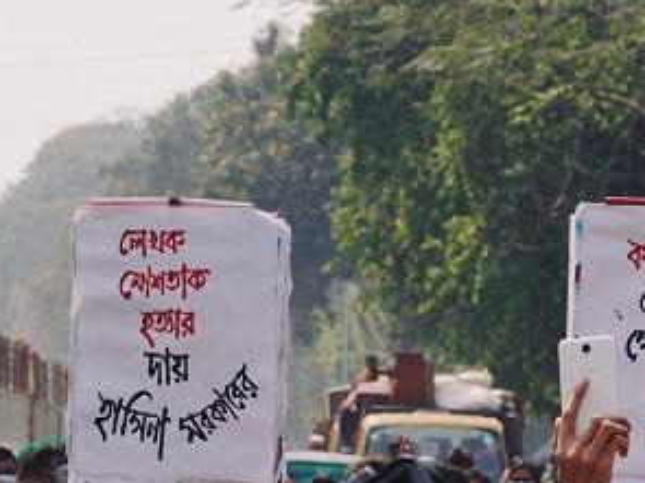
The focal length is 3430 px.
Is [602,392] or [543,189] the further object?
[543,189]

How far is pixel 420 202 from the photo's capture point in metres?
44.5

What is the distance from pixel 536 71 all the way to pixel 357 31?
6224 millimetres

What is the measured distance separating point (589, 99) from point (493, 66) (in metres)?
1.24

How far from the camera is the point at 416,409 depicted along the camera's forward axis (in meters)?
36.4

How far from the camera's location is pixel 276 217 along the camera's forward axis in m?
9.01

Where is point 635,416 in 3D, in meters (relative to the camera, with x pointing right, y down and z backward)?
(0.79, 0.44, -8.68)

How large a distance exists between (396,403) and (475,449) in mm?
7748

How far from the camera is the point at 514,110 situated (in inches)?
1488

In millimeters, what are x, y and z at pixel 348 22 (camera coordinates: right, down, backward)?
(335, -2794, -43882)

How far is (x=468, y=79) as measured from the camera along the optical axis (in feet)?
127

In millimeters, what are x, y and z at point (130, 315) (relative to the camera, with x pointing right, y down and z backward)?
(-517, 200, -9223)

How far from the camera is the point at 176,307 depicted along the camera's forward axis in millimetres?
9091

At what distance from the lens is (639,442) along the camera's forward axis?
8559 mm

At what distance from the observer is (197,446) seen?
9.03 metres

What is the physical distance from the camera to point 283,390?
9.00 meters

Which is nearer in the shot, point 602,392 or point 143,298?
point 602,392

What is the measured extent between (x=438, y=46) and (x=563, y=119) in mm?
2228

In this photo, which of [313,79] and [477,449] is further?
[313,79]

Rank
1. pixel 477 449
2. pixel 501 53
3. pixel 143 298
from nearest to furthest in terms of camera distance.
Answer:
pixel 143 298 → pixel 477 449 → pixel 501 53

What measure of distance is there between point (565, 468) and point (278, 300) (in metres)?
4.51

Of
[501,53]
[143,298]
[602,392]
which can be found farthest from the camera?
[501,53]

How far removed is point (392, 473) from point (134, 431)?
20.5ft
